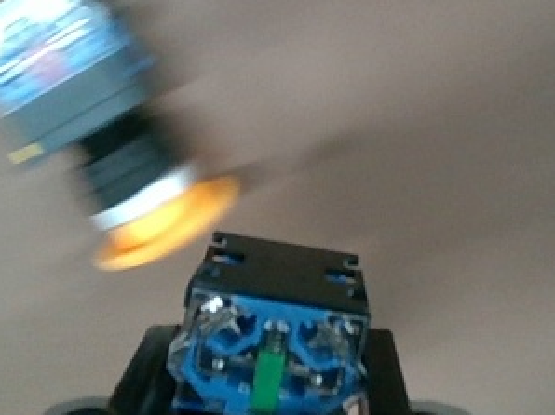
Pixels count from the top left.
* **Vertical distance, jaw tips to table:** 6.7 cm.
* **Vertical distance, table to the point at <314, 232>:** 0.0 cm.
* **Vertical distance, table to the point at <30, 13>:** 1.7 cm.
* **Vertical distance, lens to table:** 21.0 cm.
